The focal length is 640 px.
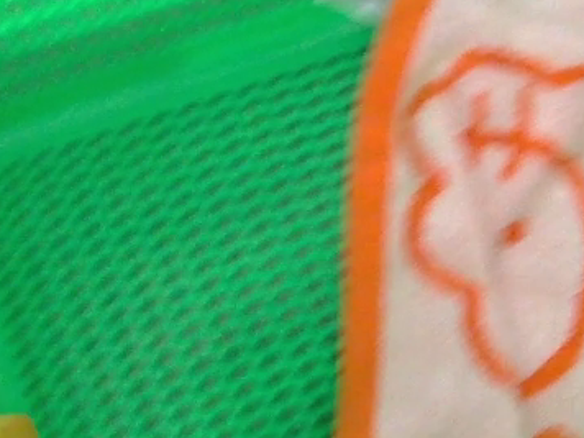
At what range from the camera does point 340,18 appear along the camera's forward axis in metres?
0.24

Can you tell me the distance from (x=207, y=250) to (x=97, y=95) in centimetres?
7.0

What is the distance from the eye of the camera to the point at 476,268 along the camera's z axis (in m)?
0.22

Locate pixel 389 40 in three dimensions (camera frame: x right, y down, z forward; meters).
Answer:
(0.036, -0.066, 0.232)

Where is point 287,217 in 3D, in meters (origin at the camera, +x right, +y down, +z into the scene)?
(-0.001, -0.001, 0.240)

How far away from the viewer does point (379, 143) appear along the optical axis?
231 mm

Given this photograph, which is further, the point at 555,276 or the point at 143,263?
the point at 143,263

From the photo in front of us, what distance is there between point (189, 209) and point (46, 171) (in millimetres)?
55

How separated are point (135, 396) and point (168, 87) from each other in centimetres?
11.3

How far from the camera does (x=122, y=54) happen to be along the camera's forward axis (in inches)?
9.22

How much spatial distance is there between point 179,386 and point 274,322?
4.1 cm

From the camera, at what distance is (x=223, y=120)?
0.25m

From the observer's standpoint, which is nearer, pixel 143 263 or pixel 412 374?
pixel 412 374

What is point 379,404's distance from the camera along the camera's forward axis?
216 millimetres

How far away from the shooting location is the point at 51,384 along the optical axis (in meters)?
0.24

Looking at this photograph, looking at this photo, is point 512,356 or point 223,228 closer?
point 512,356

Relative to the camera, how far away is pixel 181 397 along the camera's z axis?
0.773 feet

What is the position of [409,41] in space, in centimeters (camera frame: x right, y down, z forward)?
(4.3, -6.5, 22.9)

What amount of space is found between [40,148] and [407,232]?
0.458 feet

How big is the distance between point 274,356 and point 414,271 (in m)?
0.06

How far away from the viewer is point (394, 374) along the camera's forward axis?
0.22 m
